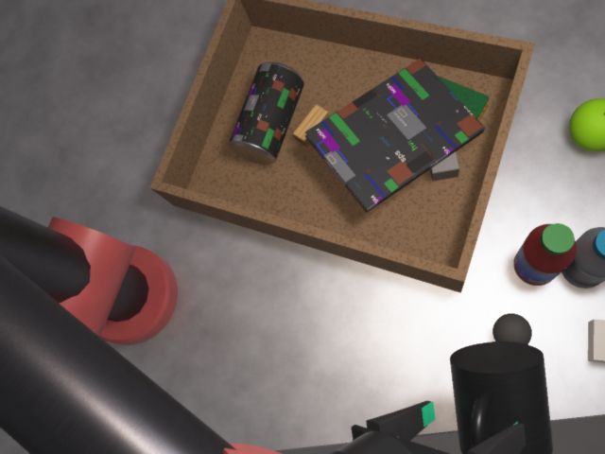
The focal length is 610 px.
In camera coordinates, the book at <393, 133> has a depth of 74.0 centimeters.
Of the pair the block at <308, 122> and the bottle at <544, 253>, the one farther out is the block.
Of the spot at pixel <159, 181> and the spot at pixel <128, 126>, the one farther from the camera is the spot at pixel <128, 126>.
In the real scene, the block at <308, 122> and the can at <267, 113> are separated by 6.2 centimeters, point to point.
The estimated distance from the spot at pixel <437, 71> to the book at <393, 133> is 13.7 centimeters.
